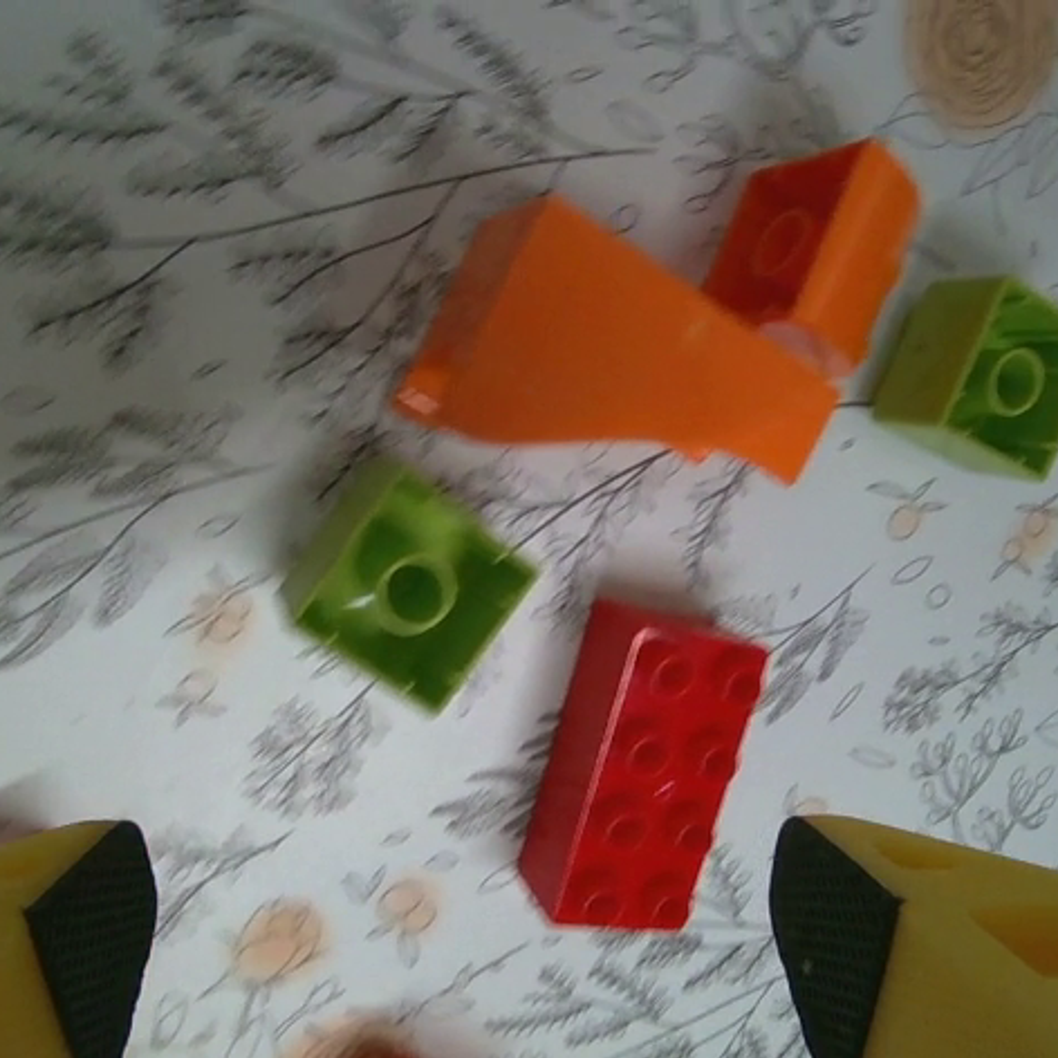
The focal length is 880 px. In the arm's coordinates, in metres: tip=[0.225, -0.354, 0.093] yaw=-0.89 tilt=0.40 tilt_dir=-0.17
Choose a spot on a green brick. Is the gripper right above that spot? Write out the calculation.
Green brick: pixel (404, 583)
Spot straight below the gripper: (359, 691)
Gap right in the picture: about 0.010 m
Gap up in the picture: about 0.017 m
Picture right, in the arm's axes = (cos(yaw), sin(yaw)) = (cos(-0.89), sin(-0.89)) = (0.629, -0.777)
Picture up, in the arm's axes = (-sin(yaw), cos(yaw)) = (0.777, 0.629)
Move = gap right * picture right + gap up * picture up = 0.010 * (0.629, -0.777) + 0.017 * (0.777, 0.629) = (0.019, 0.003) m
Goal = tip + move = (0.225, -0.354) + (0.019, 0.003) = (0.244, -0.351) m
Distance to move = sqrt(0.019^2 + 0.003^2) = 0.019 m
Lined up (within 0.02 m)? 0.019 < 0.02, so yes
